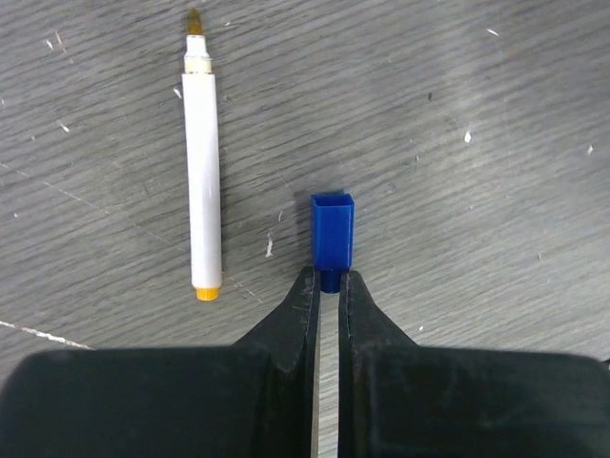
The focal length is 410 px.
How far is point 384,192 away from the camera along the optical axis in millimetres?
142

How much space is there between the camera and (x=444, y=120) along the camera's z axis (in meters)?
0.14

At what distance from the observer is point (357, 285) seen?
120mm

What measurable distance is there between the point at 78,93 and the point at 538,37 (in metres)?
0.14

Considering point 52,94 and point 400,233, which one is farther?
point 400,233

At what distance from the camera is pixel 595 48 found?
0.13 m

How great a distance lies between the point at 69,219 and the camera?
0.14 metres

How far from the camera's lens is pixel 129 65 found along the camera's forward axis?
0.12m

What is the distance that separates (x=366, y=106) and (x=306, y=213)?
4.0cm

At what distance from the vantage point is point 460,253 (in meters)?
0.15

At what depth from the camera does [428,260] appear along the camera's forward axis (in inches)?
6.06

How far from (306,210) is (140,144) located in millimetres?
56

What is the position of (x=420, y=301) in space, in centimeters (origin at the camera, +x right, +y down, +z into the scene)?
(4.6, 2.9, 16.1)

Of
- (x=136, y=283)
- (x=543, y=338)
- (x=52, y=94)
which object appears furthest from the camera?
(x=543, y=338)

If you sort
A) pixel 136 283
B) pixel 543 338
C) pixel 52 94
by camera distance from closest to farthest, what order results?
pixel 52 94
pixel 136 283
pixel 543 338

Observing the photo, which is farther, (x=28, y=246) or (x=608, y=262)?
(x=608, y=262)

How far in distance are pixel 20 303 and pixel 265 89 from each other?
11.0 cm

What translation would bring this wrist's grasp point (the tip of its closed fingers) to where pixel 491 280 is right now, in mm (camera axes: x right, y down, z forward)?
(67, 2, 11)

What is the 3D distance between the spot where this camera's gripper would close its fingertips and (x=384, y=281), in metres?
0.02

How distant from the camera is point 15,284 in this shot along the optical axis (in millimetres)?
142

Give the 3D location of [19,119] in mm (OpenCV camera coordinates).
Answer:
(-82, -31, 124)

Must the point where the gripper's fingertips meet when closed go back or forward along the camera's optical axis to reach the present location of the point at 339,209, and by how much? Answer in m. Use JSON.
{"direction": "back", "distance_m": 0.020}

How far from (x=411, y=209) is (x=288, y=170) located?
4.6 cm

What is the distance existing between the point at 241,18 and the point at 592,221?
148 millimetres

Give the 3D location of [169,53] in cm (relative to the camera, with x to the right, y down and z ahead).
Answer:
(-3.9, -5.0, 12.1)

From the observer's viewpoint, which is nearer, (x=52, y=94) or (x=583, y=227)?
(x=52, y=94)

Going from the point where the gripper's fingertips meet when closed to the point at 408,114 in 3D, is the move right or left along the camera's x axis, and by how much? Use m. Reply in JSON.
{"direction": "right", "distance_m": 0.026}
